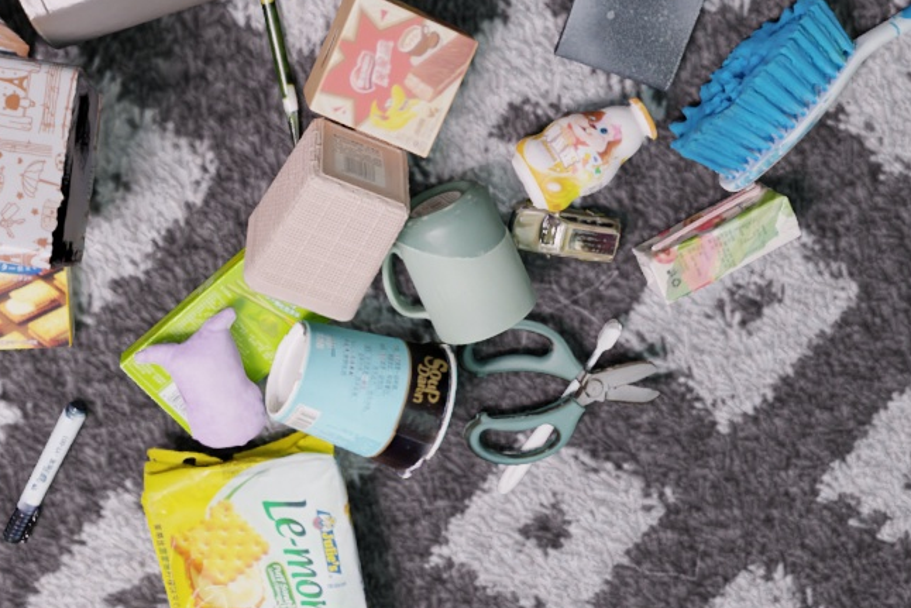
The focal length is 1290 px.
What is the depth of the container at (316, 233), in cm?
94.4
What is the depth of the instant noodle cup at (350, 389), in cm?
99.3
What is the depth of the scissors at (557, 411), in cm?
105.8
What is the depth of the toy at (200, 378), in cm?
99.0
